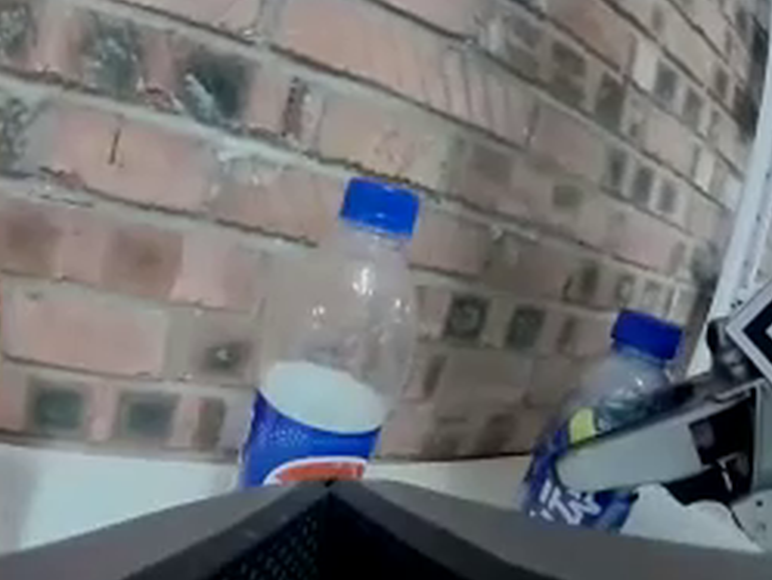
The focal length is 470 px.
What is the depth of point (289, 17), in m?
0.30
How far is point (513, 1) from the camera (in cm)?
36.3
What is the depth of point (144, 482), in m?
0.30
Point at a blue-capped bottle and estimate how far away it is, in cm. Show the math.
Position in the image: (342, 324)
Edge pixels: (265, 326), (412, 349)
Size in the image = sqrt((412 - 265)^2 + (349 - 326)^2) = 149 px
Real size: about 6.1 cm
Distance from the camera = focal length * real size / size in the image = 470 * 6.1 / 149 = 19.2 cm
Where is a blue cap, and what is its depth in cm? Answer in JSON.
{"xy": [382, 209], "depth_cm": 17.9}
